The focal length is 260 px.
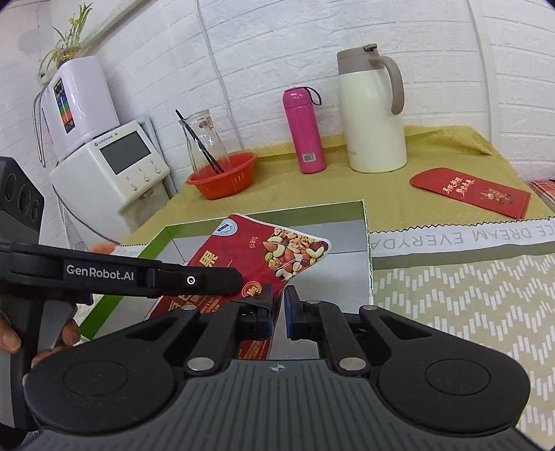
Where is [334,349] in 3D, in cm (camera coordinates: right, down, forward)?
(1.5, 3.2, 6.1)

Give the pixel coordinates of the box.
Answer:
[366,243]

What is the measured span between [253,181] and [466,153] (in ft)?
1.70

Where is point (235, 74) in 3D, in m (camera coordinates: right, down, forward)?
(-0.111, -0.386, 0.573)

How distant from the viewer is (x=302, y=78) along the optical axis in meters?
0.54

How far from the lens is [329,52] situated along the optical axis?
1.591 ft

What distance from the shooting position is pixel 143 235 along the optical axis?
541mm

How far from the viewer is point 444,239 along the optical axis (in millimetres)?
265

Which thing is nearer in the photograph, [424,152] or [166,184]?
[424,152]

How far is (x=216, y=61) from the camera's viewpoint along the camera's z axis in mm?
565

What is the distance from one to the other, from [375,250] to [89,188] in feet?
2.55

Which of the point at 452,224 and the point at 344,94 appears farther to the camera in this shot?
the point at 344,94

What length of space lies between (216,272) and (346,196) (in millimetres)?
344

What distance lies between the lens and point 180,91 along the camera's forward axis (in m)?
0.64

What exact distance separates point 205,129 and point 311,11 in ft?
1.25

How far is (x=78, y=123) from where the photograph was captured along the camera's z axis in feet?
1.77

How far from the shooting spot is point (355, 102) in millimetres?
442

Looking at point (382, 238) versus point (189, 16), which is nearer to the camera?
point (382, 238)
